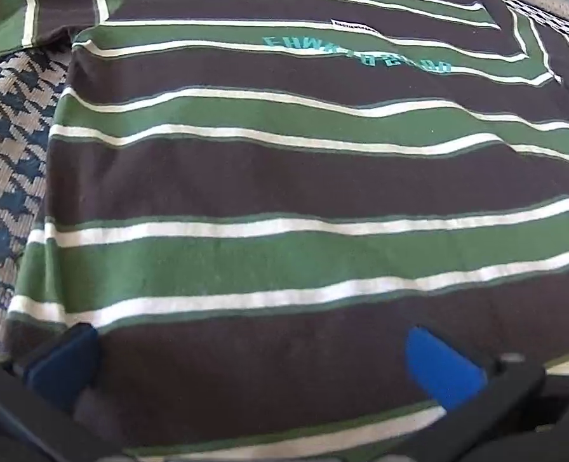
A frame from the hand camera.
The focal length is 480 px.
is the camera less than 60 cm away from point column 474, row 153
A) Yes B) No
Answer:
A
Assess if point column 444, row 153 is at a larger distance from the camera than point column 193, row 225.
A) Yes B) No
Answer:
A
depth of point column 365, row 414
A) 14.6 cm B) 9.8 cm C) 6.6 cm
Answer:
A
